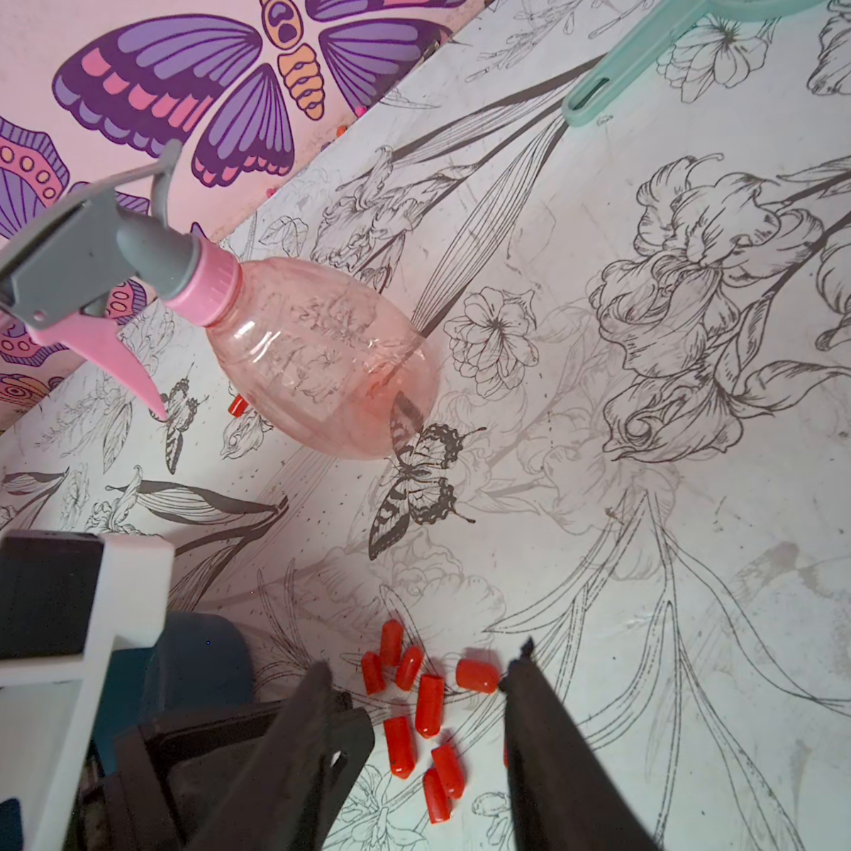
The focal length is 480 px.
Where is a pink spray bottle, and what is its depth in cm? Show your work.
Pixel: (320, 352)
Edges: (25, 226), (438, 379)
Size in the image = √((438 - 25)² + (379 - 226)²) = 440 px
Actual size ≈ 17.8 cm
Depth = focal length × actual size / size in the image = 480 × 17.8 / 440 = 19.4 cm
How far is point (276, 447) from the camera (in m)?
0.337
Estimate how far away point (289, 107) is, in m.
0.416
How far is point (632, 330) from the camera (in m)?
0.224
